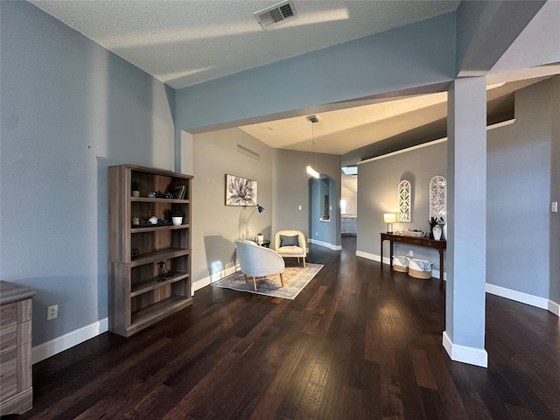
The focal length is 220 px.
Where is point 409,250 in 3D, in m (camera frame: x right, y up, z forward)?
(2.68, -0.84, 4.58)

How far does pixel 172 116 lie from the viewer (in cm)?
303

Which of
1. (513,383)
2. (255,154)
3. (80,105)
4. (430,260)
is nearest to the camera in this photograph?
(513,383)

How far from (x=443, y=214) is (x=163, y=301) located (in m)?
4.68

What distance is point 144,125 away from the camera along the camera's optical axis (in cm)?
267

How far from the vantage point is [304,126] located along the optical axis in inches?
169

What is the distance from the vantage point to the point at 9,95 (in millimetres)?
1665

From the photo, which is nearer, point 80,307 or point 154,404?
point 154,404

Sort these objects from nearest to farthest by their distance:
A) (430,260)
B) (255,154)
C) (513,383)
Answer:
(513,383)
(430,260)
(255,154)

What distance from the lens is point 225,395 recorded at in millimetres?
1484

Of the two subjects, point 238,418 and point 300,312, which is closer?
point 238,418

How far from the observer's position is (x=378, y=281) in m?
3.80

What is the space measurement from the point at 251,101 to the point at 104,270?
7.94 feet

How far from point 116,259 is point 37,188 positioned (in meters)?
0.87

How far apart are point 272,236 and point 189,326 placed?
3.62 meters

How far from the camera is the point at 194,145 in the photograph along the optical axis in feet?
11.2

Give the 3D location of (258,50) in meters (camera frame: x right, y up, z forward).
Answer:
(-0.22, 1.66, 2.30)

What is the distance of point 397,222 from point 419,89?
11.4ft

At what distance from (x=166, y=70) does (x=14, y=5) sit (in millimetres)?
1174

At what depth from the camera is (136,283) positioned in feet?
8.27

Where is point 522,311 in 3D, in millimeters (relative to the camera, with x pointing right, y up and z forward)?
(2934, -1232, 2670)

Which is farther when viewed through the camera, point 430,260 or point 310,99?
point 430,260

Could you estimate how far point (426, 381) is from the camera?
159cm
